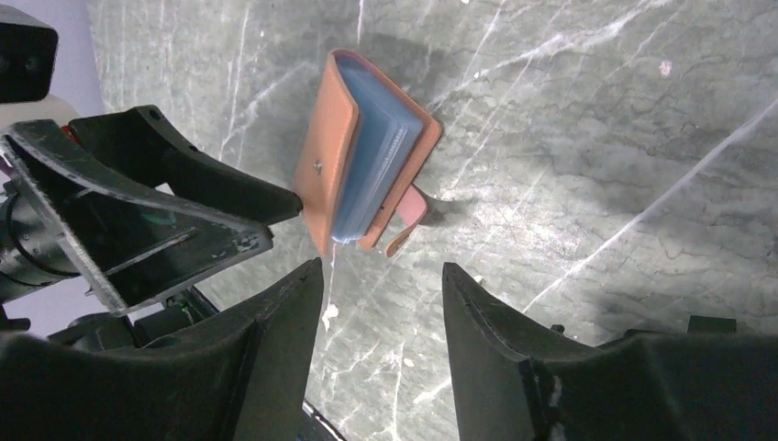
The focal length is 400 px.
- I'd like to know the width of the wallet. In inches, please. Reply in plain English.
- Best guess: 2.9 in.
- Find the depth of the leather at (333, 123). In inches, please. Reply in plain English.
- The camera is 8.3 in from the leather at (333, 123).
